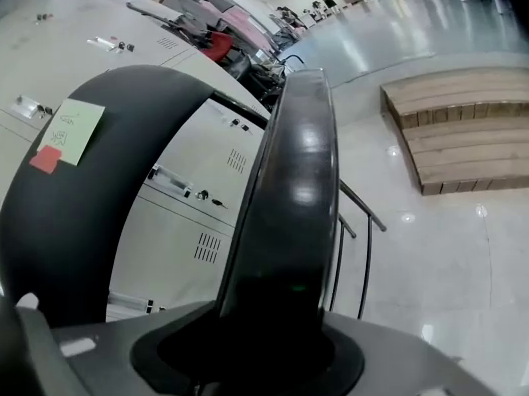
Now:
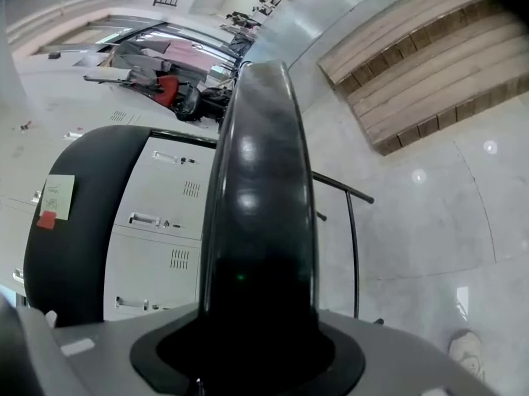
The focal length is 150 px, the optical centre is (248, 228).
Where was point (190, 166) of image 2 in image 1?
[241, 133]
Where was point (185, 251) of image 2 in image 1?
[216, 238]
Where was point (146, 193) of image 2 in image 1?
[182, 145]
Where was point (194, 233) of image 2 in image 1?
[230, 217]
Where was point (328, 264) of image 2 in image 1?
[348, 282]
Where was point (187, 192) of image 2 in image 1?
[231, 163]
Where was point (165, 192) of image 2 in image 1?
[207, 153]
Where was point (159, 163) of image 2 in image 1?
[206, 115]
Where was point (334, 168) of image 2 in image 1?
[371, 190]
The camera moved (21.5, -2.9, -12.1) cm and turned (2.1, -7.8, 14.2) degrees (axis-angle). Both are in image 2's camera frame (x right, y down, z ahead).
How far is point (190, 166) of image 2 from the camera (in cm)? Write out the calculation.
In image 1: (241, 133)
Lens distortion: too large to triangulate
Depth ~ 61.6 cm
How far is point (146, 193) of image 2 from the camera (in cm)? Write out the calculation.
In image 1: (182, 145)
Lens distortion: too large to triangulate
Depth ~ 49.7 cm
